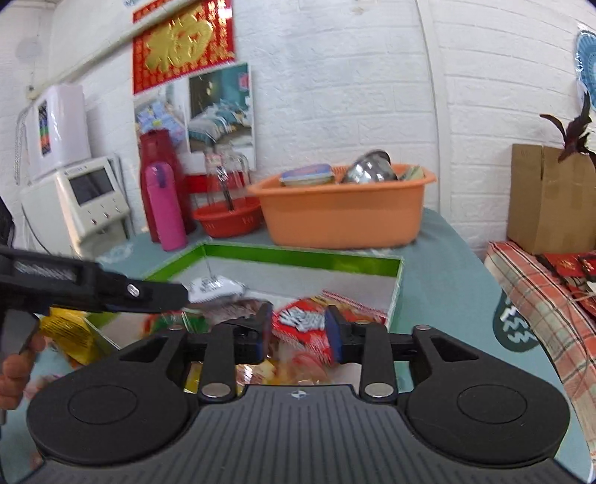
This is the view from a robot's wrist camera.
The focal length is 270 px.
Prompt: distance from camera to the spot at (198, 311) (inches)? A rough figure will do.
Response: 11 inches

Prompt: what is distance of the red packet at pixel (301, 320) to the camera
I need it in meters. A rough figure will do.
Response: 0.24 meters

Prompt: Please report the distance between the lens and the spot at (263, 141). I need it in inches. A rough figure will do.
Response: 26 inches

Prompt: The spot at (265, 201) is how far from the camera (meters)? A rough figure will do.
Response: 0.46 meters

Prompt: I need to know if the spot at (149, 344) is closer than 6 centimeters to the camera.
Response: nope

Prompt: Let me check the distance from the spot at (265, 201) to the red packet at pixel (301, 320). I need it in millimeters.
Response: 265 millimeters

